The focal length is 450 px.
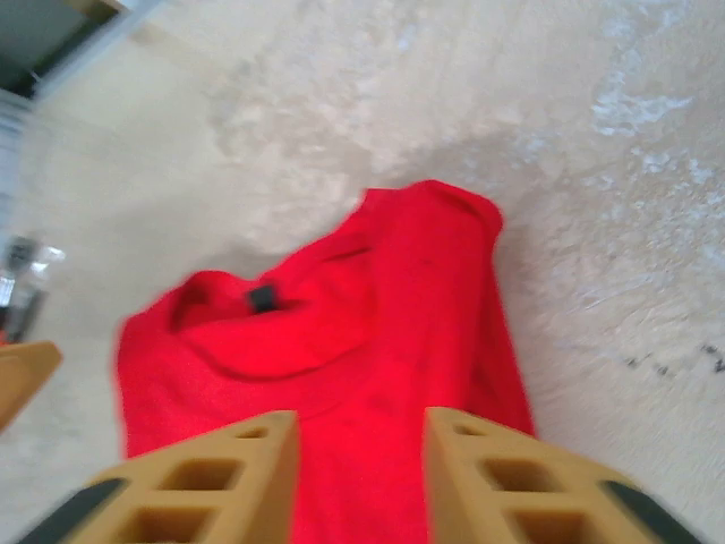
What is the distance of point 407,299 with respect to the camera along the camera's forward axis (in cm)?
16.9

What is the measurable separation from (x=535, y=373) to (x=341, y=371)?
0.262 ft

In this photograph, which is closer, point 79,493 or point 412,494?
point 79,493

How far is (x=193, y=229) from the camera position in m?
0.339

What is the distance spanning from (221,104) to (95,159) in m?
0.212

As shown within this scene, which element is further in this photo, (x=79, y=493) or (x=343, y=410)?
(x=343, y=410)

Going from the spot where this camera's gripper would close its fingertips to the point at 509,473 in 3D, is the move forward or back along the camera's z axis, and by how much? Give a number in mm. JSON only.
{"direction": "back", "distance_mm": 21}

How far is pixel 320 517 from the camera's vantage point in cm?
18.7

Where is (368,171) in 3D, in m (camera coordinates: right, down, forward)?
(0.005, -0.054, 0.246)

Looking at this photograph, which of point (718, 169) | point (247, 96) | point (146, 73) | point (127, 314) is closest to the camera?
point (718, 169)

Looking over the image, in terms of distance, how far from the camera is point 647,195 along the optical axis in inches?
6.52

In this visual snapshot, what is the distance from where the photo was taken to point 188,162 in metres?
0.356

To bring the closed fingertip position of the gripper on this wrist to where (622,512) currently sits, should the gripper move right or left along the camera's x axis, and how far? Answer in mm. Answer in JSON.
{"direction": "right", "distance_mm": 33}

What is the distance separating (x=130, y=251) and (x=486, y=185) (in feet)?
1.054

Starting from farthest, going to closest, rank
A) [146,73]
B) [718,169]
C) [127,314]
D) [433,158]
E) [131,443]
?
[146,73], [127,314], [131,443], [433,158], [718,169]

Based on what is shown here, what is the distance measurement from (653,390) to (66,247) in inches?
20.98

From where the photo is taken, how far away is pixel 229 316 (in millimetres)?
243

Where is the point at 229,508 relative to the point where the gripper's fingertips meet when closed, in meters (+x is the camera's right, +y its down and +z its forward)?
(-0.018, -0.003, -0.036)

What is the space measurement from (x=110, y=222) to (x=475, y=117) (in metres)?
0.363

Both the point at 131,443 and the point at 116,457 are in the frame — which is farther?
the point at 116,457

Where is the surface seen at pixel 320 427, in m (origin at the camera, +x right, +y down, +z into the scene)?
(-0.017, 0.068, 0.191)

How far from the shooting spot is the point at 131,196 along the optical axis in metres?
0.405

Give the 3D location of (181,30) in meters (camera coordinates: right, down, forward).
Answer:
(-0.160, -0.214, 0.397)

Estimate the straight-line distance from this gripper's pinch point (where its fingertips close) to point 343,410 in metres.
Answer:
0.094

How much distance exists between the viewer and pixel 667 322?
156 millimetres

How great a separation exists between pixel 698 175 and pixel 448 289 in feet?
0.319

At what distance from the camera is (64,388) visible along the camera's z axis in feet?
1.413
